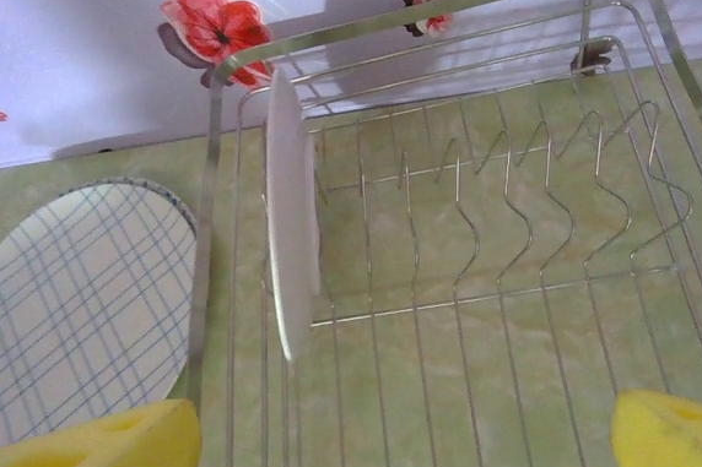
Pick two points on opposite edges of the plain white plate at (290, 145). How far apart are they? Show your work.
True size ≈ 15.3 cm
Edge pixels: (284, 76), (300, 351)
Size in pixels = √((300 − 284)² + (351 − 76)²) = 275 px
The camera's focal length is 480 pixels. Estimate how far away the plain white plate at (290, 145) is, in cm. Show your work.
Distance from the camera = focal length × true size ÷ size in pixels = 480 × 15.3 ÷ 275 = 26.7 cm
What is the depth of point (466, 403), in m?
0.335
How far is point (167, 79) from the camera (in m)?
0.406
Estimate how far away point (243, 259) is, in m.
0.416
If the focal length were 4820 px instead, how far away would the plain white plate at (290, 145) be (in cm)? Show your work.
Distance from the camera = focal length × true size ÷ size in pixels = 4820 × 15.3 ÷ 275 = 268.2 cm
